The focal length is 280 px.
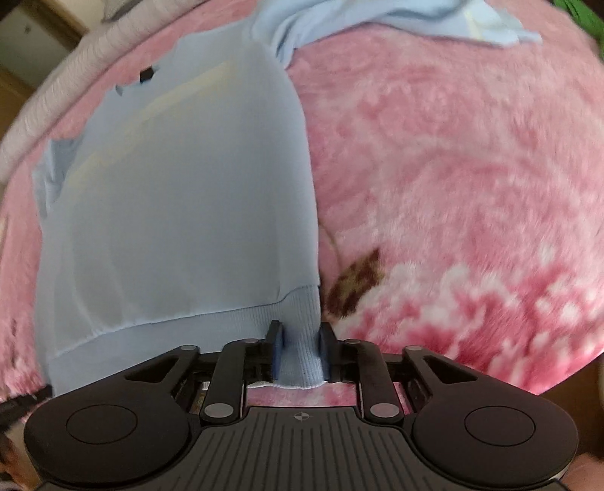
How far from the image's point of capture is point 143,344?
0.17m

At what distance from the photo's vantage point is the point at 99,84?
0.43 m

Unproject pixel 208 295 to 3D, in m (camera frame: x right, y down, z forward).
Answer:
(-0.054, 0.022, 0.169)

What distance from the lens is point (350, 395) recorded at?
0.14 m

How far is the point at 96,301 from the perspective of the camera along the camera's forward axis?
0.22 meters

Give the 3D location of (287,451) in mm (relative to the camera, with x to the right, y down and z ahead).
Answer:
(-2, 37, 46)

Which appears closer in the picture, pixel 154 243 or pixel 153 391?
pixel 153 391

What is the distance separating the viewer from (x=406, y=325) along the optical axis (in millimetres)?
156

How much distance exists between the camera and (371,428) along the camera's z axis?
0.05 meters

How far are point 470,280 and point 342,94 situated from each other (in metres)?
0.18

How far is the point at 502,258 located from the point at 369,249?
0.296 feet

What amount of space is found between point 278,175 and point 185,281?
94 millimetres

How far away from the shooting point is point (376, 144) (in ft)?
0.63

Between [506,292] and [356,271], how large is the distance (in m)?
0.10

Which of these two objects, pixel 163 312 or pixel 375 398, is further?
pixel 163 312

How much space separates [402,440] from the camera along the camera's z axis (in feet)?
0.15
